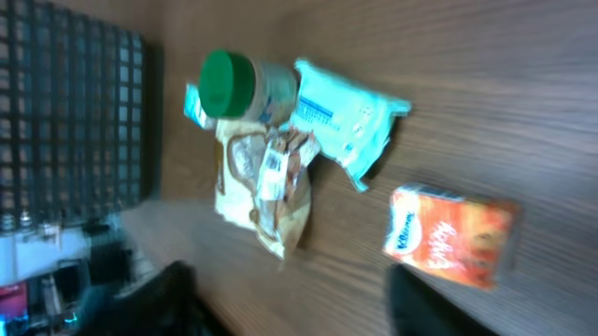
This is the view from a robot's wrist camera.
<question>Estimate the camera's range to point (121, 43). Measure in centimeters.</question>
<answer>53.8 cm.</answer>
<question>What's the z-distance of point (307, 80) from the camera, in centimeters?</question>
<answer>28.4 cm.</answer>
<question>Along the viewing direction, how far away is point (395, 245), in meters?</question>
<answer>0.218 m.</answer>
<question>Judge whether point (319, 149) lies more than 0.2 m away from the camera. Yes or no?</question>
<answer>Yes.</answer>
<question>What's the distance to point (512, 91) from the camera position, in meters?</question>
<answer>0.189 m.</answer>
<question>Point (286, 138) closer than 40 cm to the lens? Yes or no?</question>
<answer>Yes.</answer>
